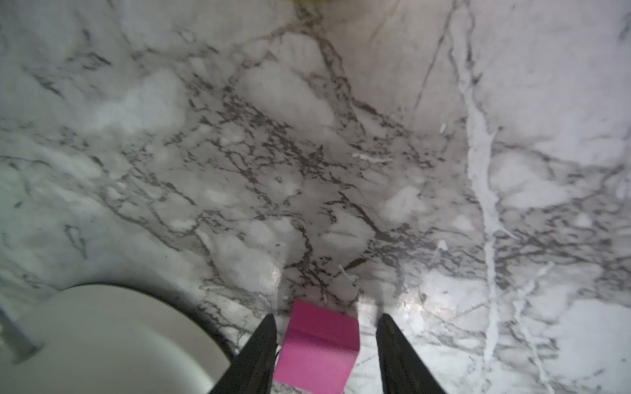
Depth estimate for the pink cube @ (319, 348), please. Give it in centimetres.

Roughly 8.6 cm from the viewpoint.

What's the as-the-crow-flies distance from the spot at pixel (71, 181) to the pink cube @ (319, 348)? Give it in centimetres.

Somewhere around 12.2 cm.

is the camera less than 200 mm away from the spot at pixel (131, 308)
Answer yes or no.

Yes.

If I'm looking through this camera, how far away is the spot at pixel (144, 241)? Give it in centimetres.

It's about 9.9 cm away.

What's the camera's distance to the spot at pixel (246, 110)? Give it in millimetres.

I'd estimate 79 mm.

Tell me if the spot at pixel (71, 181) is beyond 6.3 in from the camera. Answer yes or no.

No.

